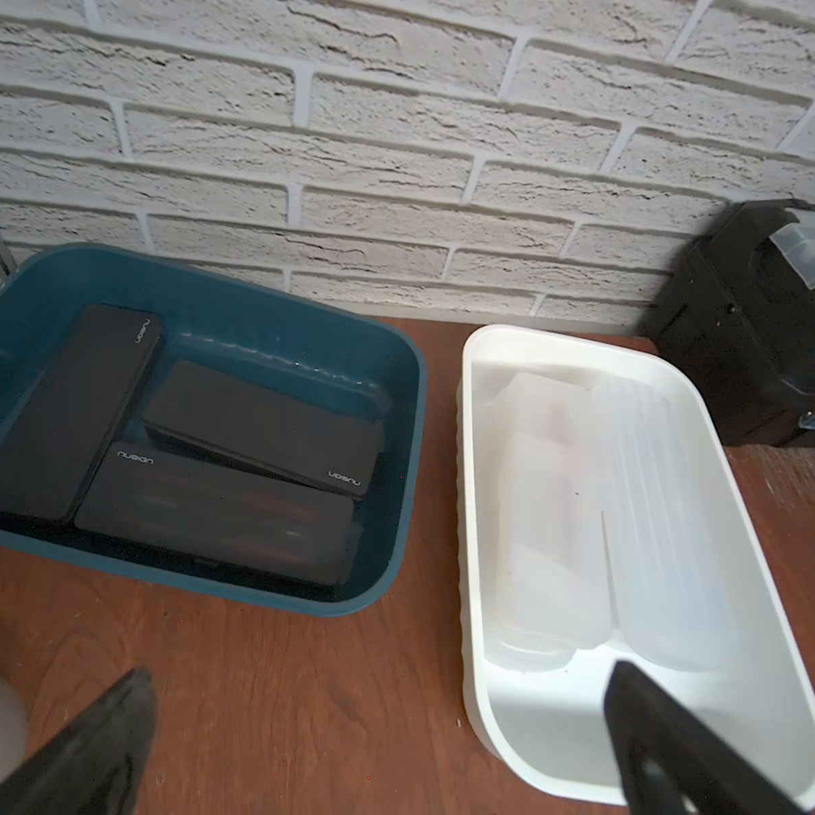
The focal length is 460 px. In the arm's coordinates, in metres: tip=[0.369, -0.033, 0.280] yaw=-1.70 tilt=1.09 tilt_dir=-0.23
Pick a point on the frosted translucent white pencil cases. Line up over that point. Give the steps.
Frosted translucent white pencil cases: pixel (659, 507)
Spot straight below the gripper: (315, 736)
Gap right in the image ≈ 0.248 m
Gap up in the image ≈ 0.135 m
Image right, in the arm's axes = (cos(yaw), sin(yaw)) = (cos(-1.70), sin(-1.70)) = (-0.129, -0.992)
Image up, in the arm's axes = (-sin(yaw), cos(yaw)) = (0.992, -0.129)
Move = gap right × image right + gap up × image up = 0.248 × (-0.129, -0.992) + 0.135 × (0.992, -0.129) = (0.102, -0.263) m
Target = tip + move = (0.369, -0.033) + (0.102, -0.263) = (0.471, -0.296) m
Distance to move = √(0.102² + (-0.263)²) = 0.282 m
Lined up already (within 0.02 m)? 0.282 ≥ 0.02, so no
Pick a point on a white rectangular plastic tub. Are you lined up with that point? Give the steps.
White rectangular plastic tub: pixel (547, 728)
Spot straight below the gripper: (315, 736)
Gap right in the image ≈ 0.166 m
Gap up in the image ≈ 0.003 m
Image right, in the arm's axes = (cos(yaw), sin(yaw)) = (cos(-1.70), sin(-1.70)) = (-0.129, -0.992)
Image up, in the arm's axes = (-sin(yaw), cos(yaw)) = (0.992, -0.129)
Move = gap right × image right + gap up × image up = 0.166 × (-0.129, -0.992) + 0.003 × (0.992, -0.129) = (-0.018, -0.165) m
Target = tip + move = (0.369, -0.033) + (-0.018, -0.165) = (0.351, -0.198) m
Distance to move = √((-0.018)² + (-0.165)²) = 0.166 m
Lined up (within 0.02 m)? 0.166 ≥ 0.02, so no
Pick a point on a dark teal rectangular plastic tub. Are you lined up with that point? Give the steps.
Dark teal rectangular plastic tub: pixel (250, 331)
Spot straight below the gripper: (315, 736)
Gap right in the image ≈ -0.091 m
Gap up in the image ≈ 0.311 m
Image right, in the arm's axes = (cos(yaw), sin(yaw)) = (cos(-1.70), sin(-1.70)) = (-0.129, -0.992)
Image up, in the arm's axes = (-sin(yaw), cos(yaw)) = (0.992, -0.129)
Move = gap right × image right + gap up × image up = -0.091 × (-0.129, -0.992) + 0.311 × (0.992, -0.129) = (0.320, 0.050) m
Target = tip + move = (0.369, -0.033) + (0.320, 0.050) = (0.689, 0.017) m
Distance to move = √(0.320² + 0.050²) = 0.324 m
Lined up (within 0.02 m)? 0.324 ≥ 0.02, so no
